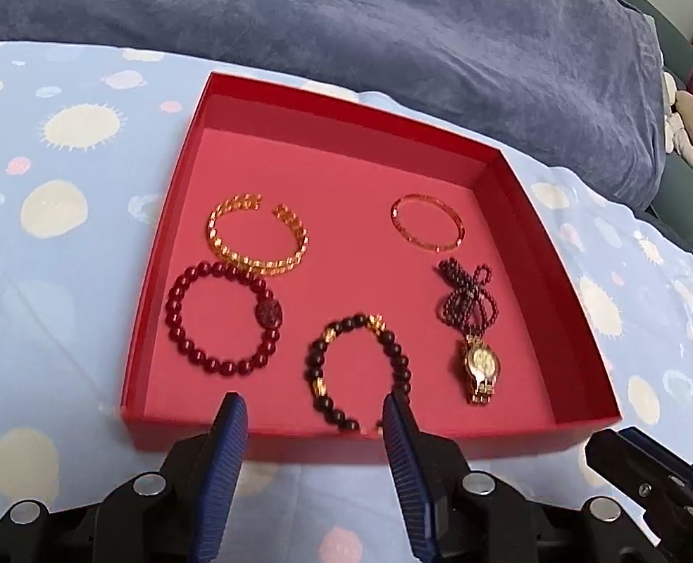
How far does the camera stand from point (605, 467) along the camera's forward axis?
14.9 centimetres

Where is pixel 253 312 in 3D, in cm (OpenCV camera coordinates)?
(-4.8, 1.6, 22.0)

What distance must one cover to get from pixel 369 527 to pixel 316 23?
82.5 centimetres

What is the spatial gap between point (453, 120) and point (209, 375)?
833 millimetres

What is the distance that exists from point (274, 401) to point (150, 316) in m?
0.068

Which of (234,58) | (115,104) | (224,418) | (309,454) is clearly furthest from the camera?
(234,58)

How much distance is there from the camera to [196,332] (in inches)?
7.89

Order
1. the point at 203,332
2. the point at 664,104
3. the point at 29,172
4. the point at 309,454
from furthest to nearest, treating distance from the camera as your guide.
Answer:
the point at 664,104 > the point at 29,172 > the point at 203,332 > the point at 309,454

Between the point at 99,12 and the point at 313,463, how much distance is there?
85.7cm

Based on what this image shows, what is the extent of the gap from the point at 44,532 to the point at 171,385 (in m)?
0.126

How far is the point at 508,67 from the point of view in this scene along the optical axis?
91.2 centimetres

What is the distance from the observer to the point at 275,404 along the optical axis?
0.192 metres

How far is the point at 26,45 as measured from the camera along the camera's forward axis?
1.050ft

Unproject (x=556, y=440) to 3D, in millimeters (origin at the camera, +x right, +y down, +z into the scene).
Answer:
(112, 83, 200)

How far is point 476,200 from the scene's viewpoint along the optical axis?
366 mm

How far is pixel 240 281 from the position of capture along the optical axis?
8.97 inches

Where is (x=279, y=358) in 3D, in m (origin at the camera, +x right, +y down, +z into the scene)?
(-0.033, 0.038, 0.209)

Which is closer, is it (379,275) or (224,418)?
(224,418)

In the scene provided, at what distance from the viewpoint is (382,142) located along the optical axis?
329mm

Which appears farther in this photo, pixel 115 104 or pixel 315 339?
pixel 115 104

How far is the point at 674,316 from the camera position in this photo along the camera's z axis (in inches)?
15.69

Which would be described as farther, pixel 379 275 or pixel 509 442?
pixel 379 275

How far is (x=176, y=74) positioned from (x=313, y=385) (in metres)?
0.318
